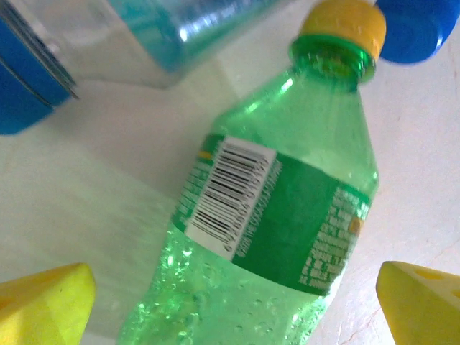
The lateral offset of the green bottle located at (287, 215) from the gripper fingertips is 14 mm right.
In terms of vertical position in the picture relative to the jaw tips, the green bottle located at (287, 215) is further up.
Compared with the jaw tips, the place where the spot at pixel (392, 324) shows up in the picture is lower.
